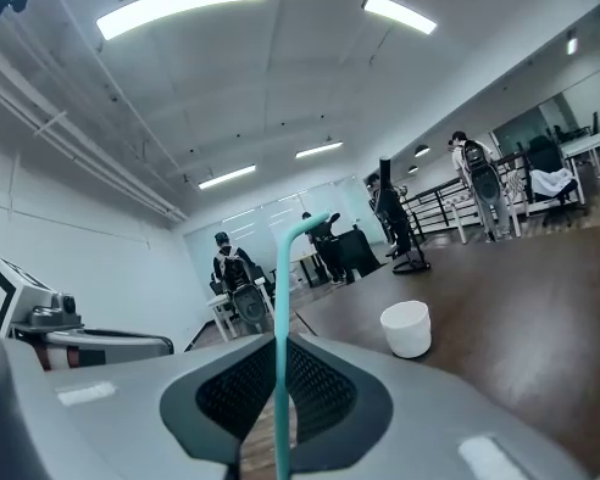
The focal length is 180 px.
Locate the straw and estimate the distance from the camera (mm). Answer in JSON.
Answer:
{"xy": [281, 340], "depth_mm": 103}

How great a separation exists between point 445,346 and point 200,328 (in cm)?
416.9

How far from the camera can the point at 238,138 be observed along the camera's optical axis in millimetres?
3487

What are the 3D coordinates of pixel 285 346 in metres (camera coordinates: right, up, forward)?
(-0.008, -0.064, 0.101)

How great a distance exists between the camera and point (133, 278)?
1.990 metres

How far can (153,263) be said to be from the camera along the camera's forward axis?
2639 millimetres

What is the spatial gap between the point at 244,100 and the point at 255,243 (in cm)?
303.0

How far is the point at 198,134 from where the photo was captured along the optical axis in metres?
2.847

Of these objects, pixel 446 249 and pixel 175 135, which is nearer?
pixel 446 249

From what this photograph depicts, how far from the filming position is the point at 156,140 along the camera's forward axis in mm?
1862

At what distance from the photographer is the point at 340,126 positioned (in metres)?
4.610

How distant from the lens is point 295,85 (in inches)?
110.16

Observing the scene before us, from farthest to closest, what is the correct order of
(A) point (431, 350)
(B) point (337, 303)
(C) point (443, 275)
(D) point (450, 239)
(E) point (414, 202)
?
(E) point (414, 202)
(D) point (450, 239)
(B) point (337, 303)
(C) point (443, 275)
(A) point (431, 350)

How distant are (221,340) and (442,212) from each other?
5041mm

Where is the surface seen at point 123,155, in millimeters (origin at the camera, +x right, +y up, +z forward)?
(-2849, 1424, 2123)

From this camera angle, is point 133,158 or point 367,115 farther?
point 367,115

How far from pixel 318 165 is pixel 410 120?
8.343 ft

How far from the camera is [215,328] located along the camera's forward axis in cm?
345.9
